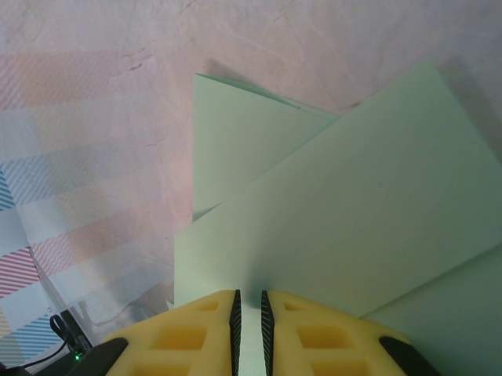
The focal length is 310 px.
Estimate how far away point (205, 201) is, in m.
0.10
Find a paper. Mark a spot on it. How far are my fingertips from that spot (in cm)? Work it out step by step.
Where the fingertips would meet: pixel (252, 305), depth ~ 9.3 cm
Paper: pixel (389, 200), depth ~ 5.7 cm
Forward = object depth - fingertip depth = 5.7 - 9.3 = -3.6 cm
Right of the fingertips ~ 2.5 cm
Down from the fingertips ~ -3.3 cm
Total distance = sqrt(forward**2 + right**2 + down**2) = sqrt((-3.6)**2 + 2.5**2 + (-3.3)**2) = 5.5 cm
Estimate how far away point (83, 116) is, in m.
0.16
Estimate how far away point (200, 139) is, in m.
0.09
